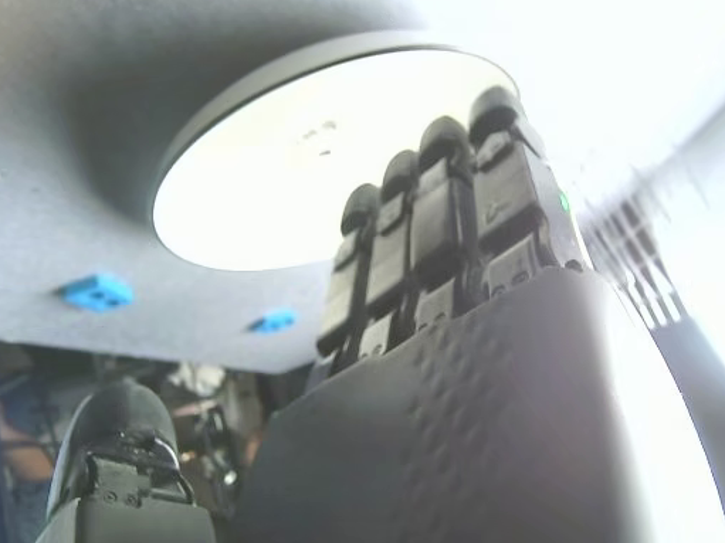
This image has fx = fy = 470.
Point (544, 43) has a depth from the camera of 24 centimeters.
As for point (545, 56) and point (17, 209), the farther away is point (545, 56).
In this image, the depth of point (722, 43) is roughly 31 centimeters.
In the depth comparison of point (34, 360) and point (162, 92), the closer one is point (162, 92).
The distance of point (17, 209) from point (722, 43) is about 43 centimeters.
